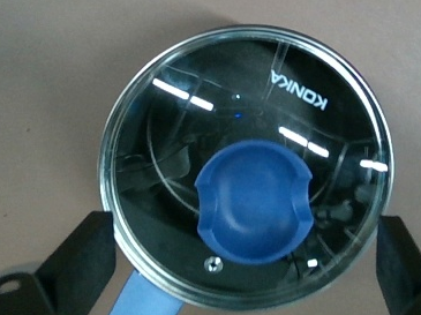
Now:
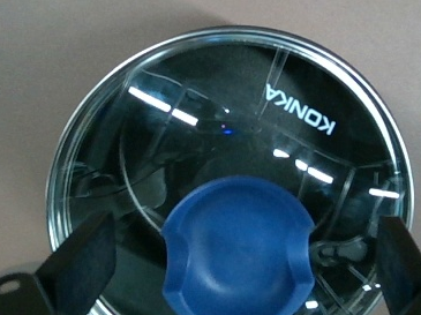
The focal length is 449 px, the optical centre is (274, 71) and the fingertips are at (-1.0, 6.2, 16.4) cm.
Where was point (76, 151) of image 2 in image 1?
[117, 137]
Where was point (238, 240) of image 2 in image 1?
[254, 190]
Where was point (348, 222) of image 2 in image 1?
[341, 190]
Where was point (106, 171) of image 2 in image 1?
[136, 152]
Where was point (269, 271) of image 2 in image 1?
[278, 214]
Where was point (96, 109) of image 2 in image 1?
[130, 102]
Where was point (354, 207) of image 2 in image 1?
[346, 177]
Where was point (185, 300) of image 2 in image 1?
[214, 236]
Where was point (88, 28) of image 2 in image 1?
[117, 30]
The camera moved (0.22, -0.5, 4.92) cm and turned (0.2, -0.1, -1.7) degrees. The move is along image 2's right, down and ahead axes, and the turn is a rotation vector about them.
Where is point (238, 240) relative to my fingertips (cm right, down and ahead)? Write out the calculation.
Same point in image 1: (254, 190)
Lens distortion: small
Without the rotation = (254, 190) rotated by (-0.2, 0.1, 1.7) degrees = (251, 191)
Parallax in y = 191 - 240 = -49 px
Pixels from centre = 191 - 71 = 120 px
Depth = (focal length × move down - pixels from centre × move ahead) / parallax = (449 × (-0.5) - 120 × 4.92) / (-49) = (-224.5 - 590.4) / (-49) = -814.9 / (-49) = 16.6 cm
Right of the camera = (x - centre x) × depth / focal length = (238 - 274) × 16.6 / 449 = -1.3 cm
Down from the camera = (y - centre y) × depth / focal length = (240 - 71) × 16.6 / 449 = 6.2 cm
Offset = (right, down, depth) - fingertips = (-1.3, 6.2, 16.6) - (-1.0, 6.2, 16.4) = (-0.3, 0.0, 0.2) cm
Between the fingers? yes
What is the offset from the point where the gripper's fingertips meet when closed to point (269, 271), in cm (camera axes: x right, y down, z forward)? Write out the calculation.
Same point in image 1: (278, 214)
Lens distortion: small
Without the rotation = (278, 214) rotated by (-0.2, 0.1, 1.7) degrees = (275, 216)
Parallax in y = 216 - 271 = -55 px
Pixels from centre = 216 - 71 = 145 px
Depth = (focal length × move down - pixels from centre × move ahead) / parallax = (449 × (-0.5) - 145 × 4.92) / (-55) = (-224.5 - 713.4) / (-55) = -937.9 / (-55) = 17.1 cm
Right of the camera = (x - centre x) × depth / focal length = (269 - 274) × 17.1 / 449 = -0.2 cm
Down from the camera = (y - centre y) × depth / focal length = (271 - 71) × 17.1 / 449 = 7.6 cm
Offset = (right, down, depth) - fingertips = (-0.2, 7.6, 17.1) - (-1.0, 6.2, 16.4) = (0.8, 1.4, 0.7) cm
Between the fingers? maybe
